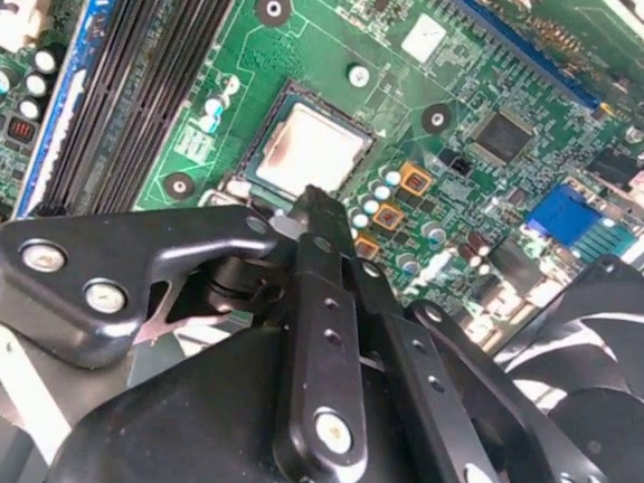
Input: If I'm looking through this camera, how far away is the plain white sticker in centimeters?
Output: 15.8 cm
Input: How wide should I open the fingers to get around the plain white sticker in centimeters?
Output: 1.2 cm
